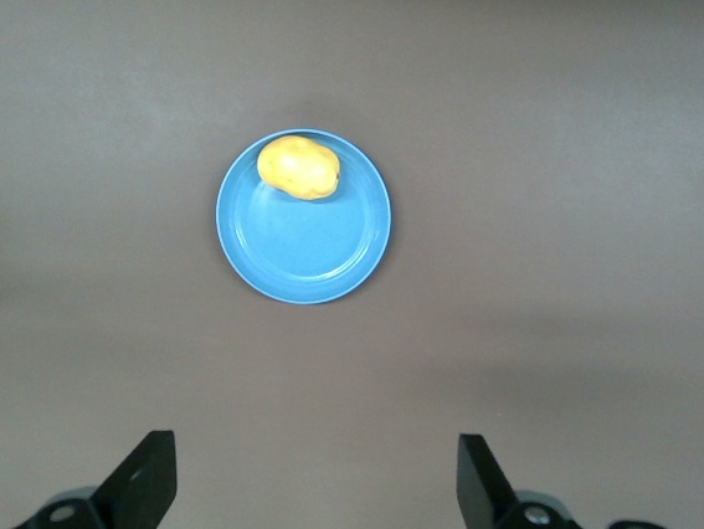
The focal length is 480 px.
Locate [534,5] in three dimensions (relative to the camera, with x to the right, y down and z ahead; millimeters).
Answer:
(207, -294, 542)

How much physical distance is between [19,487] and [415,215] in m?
0.627

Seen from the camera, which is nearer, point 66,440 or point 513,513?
point 513,513

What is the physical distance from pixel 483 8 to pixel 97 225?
0.521 metres

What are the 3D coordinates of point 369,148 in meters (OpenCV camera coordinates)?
(0.020, -0.136, 0.565)

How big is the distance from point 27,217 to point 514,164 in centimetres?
59.0

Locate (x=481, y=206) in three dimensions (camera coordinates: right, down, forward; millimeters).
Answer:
(154, -69, 572)

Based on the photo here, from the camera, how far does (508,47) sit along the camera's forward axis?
1.799 feet

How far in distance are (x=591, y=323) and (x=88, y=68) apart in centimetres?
67.4

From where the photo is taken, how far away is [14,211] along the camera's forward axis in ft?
1.904

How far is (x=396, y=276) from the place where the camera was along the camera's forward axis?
58.4 cm

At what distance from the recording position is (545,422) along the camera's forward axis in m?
0.604

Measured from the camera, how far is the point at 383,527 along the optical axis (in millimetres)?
628

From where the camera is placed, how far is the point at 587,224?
1.879ft

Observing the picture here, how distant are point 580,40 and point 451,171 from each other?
20.7cm

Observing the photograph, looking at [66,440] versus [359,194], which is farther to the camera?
[66,440]

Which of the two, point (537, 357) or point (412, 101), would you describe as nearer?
point (412, 101)

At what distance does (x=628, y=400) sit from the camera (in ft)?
1.966

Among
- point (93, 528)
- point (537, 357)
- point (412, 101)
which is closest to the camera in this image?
point (93, 528)

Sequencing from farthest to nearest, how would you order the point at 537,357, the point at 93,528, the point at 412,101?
1. the point at 537,357
2. the point at 412,101
3. the point at 93,528

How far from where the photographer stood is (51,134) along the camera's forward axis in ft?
1.864

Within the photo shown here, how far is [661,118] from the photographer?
556 mm

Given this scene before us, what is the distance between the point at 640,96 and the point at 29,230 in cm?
74.5
